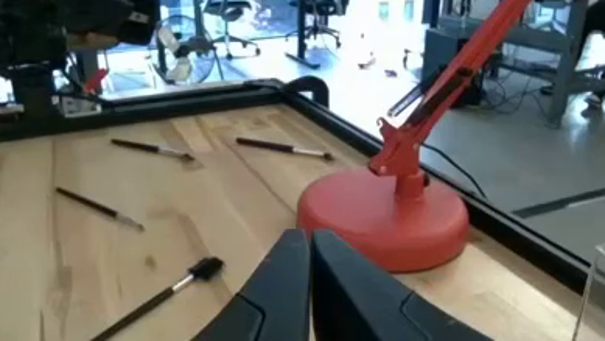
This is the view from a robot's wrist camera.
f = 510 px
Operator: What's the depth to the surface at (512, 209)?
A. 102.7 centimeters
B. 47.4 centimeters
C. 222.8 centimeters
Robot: C
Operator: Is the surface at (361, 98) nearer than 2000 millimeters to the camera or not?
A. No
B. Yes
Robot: A
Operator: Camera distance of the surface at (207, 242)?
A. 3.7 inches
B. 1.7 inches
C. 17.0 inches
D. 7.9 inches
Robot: C
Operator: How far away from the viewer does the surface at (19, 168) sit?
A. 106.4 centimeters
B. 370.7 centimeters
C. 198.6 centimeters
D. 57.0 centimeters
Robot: D
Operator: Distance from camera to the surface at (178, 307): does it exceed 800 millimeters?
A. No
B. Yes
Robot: A
